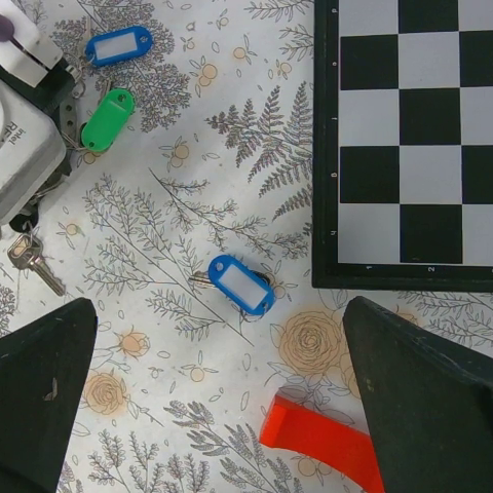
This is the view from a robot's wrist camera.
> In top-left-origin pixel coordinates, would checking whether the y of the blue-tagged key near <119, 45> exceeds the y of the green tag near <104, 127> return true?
no
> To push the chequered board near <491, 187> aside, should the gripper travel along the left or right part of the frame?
right
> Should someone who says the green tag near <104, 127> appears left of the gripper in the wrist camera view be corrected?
no
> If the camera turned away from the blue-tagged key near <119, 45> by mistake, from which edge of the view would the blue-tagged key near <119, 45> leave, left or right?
left
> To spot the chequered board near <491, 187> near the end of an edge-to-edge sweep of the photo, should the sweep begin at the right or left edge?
left
